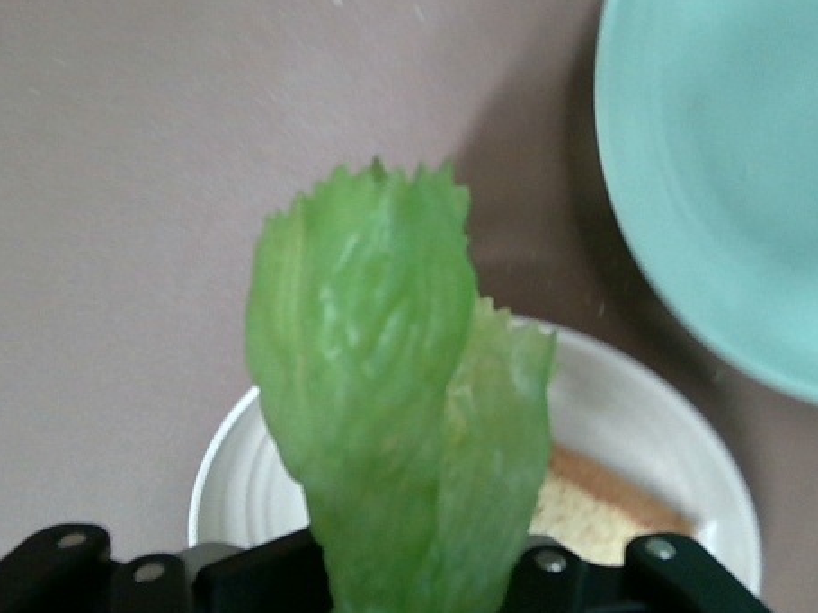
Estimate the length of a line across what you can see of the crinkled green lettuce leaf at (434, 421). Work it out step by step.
Real size ≈ 4.8 cm
Opposite edges: (268, 421), (547, 421)
Size in pixels = 547 − 268 = 279 px
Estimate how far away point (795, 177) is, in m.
0.214
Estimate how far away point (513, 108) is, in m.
0.220
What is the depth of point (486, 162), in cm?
22.6
